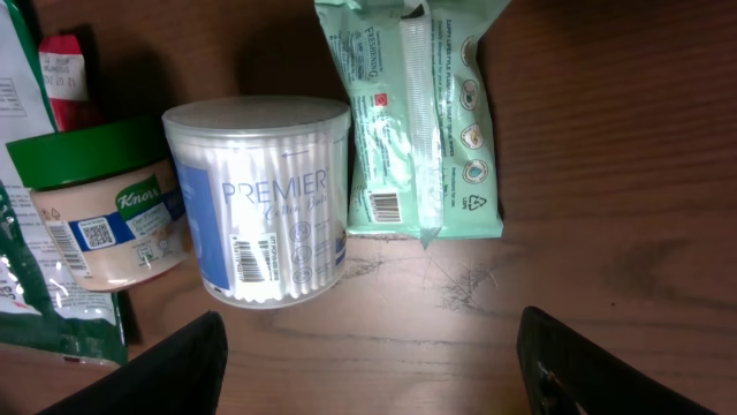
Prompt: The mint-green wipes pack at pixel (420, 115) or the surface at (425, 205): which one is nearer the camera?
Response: For the mint-green wipes pack at pixel (420, 115) versus the surface at (425, 205), closer to the camera is the mint-green wipes pack at pixel (420, 115).

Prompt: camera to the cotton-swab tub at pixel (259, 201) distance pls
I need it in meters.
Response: The camera is separated from the cotton-swab tub at pixel (259, 201) by 0.146 m.

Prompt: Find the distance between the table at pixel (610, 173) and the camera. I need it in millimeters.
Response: The distance between the lens and the table at pixel (610, 173) is 187 mm.

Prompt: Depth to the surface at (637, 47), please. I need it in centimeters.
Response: Seen from the camera, the surface at (637, 47) lies at a depth of 16.5 cm.

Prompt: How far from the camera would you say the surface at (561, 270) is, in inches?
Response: The surface at (561, 270) has a depth from the camera of 8.4 in.

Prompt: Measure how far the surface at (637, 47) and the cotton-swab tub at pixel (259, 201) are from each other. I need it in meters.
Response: The distance of the surface at (637, 47) from the cotton-swab tub at pixel (259, 201) is about 0.178 m.

